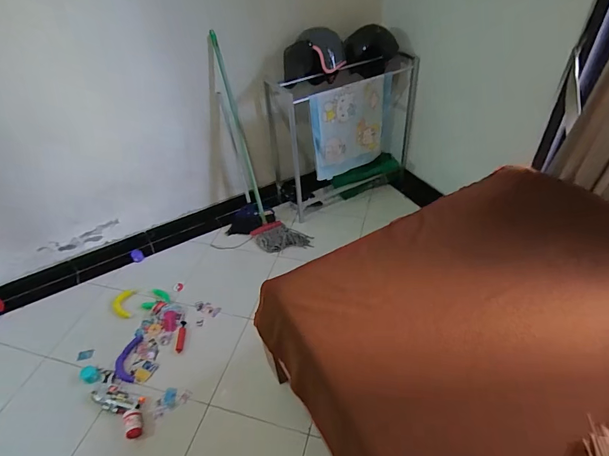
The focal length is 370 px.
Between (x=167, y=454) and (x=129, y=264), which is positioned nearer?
(x=167, y=454)

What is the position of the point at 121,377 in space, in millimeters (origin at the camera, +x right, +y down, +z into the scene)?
(-749, 610, 1512)

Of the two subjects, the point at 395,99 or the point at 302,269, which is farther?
the point at 395,99

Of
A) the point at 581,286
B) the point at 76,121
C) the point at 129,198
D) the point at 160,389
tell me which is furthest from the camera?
the point at 129,198

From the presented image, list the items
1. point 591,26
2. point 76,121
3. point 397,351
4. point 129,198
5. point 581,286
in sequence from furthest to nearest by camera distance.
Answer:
point 129,198
point 76,121
point 591,26
point 581,286
point 397,351

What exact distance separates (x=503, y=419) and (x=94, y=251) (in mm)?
1953

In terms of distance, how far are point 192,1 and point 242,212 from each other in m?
1.049

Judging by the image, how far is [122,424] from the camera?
1.349 metres

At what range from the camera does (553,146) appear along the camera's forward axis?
145.7 cm

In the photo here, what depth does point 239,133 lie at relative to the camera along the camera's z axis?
193.5 centimetres

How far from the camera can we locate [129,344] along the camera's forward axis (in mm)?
1624

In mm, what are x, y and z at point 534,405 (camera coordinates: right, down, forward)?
(508, 393, 823)

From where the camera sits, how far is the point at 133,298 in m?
1.751

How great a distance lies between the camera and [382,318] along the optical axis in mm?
1045

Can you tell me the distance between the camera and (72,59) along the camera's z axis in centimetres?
157.8

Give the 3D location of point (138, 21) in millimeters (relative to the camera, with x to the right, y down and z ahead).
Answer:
(-718, -893, 1598)

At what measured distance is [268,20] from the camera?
1762mm

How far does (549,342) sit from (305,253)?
3.950 ft

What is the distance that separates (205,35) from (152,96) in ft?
1.300

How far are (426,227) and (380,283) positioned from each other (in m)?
0.299

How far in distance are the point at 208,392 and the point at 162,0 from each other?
5.331ft

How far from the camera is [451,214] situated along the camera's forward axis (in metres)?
1.377

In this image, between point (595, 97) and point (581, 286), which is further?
point (595, 97)
